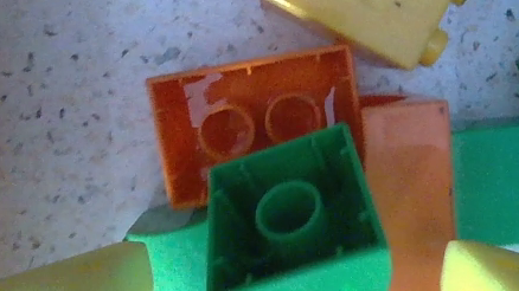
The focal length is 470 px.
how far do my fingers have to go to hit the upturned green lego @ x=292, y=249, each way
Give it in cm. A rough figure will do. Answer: left 0; up 1; back 1
